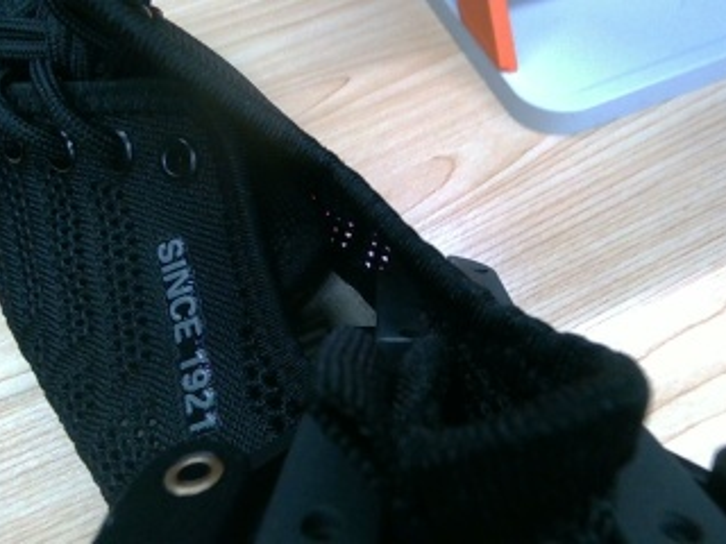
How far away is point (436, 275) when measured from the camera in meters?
0.09

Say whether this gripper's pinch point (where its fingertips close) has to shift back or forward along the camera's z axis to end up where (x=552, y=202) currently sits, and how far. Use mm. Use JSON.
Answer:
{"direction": "forward", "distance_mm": 64}

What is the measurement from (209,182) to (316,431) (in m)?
0.06

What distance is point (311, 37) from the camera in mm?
234

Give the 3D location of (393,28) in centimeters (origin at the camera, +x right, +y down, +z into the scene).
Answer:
(1.5, -11.5, 23.1)

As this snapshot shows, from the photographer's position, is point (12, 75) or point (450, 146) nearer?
point (12, 75)

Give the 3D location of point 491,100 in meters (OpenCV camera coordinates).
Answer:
(0.053, -0.071, 0.202)

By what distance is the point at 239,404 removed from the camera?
0.316 ft

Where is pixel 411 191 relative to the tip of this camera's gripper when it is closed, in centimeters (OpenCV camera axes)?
(0.4, -3.8, 7.3)

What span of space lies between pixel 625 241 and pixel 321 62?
0.15 metres

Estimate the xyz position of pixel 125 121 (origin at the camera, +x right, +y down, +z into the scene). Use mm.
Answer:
(-49, -31, 104)

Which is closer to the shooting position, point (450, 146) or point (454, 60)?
point (450, 146)

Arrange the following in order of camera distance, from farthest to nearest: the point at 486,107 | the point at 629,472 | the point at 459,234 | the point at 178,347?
the point at 486,107 > the point at 459,234 > the point at 178,347 > the point at 629,472

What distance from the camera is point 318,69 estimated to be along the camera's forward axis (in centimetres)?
22.4

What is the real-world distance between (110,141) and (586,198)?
15.2cm

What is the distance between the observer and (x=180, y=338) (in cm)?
9.9

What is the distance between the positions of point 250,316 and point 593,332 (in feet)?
0.36

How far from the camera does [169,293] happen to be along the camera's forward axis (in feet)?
0.33

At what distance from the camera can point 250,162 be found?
10.9 centimetres

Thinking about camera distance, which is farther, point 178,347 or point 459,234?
point 459,234

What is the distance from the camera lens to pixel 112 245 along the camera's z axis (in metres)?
0.10

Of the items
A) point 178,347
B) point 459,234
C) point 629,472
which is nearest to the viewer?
point 629,472

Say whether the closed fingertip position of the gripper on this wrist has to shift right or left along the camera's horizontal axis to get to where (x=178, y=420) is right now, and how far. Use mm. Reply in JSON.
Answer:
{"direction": "left", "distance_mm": 50}

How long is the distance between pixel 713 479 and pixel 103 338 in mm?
104

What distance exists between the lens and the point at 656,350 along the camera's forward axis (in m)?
0.15

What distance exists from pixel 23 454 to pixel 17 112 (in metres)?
0.11

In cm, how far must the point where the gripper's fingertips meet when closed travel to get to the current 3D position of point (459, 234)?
6.9
